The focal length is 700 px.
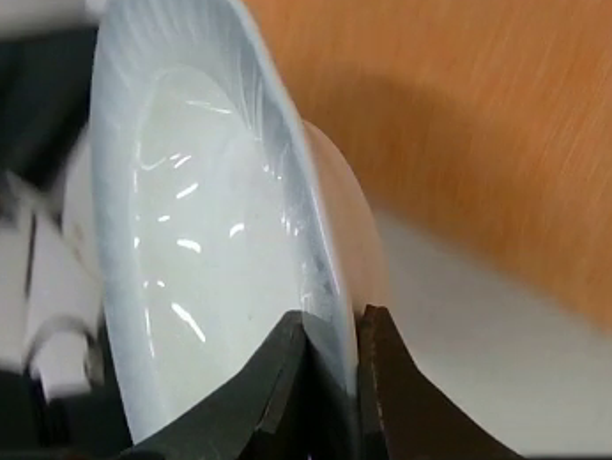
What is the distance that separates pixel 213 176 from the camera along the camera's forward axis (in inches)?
8.61

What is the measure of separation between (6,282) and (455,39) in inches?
24.53

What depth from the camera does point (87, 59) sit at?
0.980 feet

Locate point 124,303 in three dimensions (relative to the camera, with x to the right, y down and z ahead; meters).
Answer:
(-0.064, 0.026, 0.255)

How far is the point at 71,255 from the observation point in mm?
656

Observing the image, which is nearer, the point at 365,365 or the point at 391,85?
the point at 365,365

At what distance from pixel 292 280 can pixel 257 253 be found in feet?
0.06

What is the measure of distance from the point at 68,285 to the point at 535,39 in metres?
0.55

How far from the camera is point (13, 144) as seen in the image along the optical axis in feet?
0.95

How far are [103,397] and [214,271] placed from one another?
0.28 meters

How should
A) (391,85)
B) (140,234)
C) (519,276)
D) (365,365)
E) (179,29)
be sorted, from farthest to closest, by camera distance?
(391,85)
(140,234)
(519,276)
(179,29)
(365,365)

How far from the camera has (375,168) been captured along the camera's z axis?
0.923 ft

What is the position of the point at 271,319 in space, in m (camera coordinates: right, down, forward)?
(-0.010, 0.027, 0.214)

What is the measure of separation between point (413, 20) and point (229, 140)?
0.10 m

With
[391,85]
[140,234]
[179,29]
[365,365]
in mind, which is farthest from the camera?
[391,85]

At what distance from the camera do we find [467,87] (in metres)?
0.24

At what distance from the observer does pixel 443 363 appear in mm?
275

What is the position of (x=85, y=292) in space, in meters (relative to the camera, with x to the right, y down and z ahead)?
(-0.191, 0.055, 0.625)

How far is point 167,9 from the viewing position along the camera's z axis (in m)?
0.19

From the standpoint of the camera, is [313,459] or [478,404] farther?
[478,404]

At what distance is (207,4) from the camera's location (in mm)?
169

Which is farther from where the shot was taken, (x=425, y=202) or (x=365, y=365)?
(x=425, y=202)

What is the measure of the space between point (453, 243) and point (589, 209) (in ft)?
0.19
